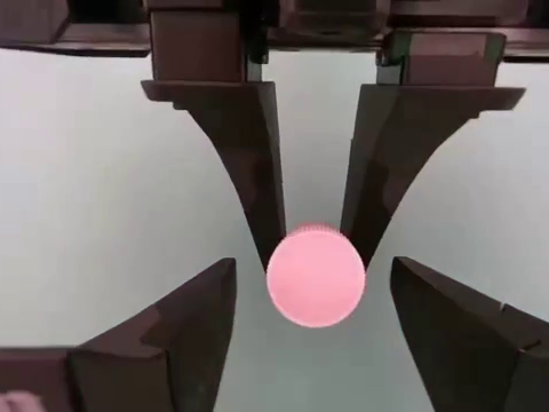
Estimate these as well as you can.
- how far from the ribbed pink cap at column 315, row 274 are the gripper tips right now
- 0.7 centimeters
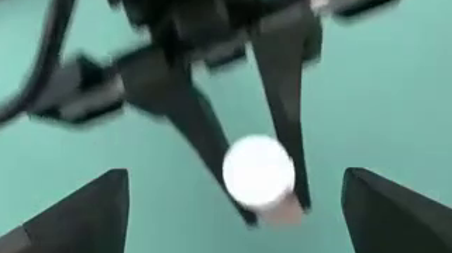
- how far from the round white cap are the gripper tips right now
- 6.5 centimeters
